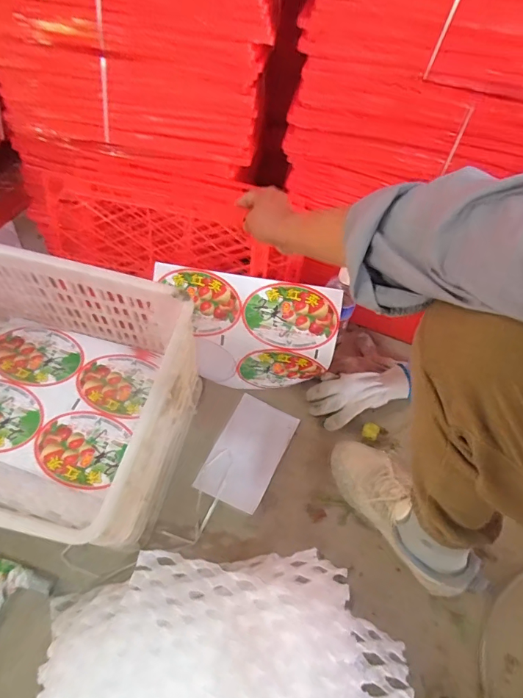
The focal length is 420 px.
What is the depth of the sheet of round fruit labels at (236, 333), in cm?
76.0
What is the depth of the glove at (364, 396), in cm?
79.1
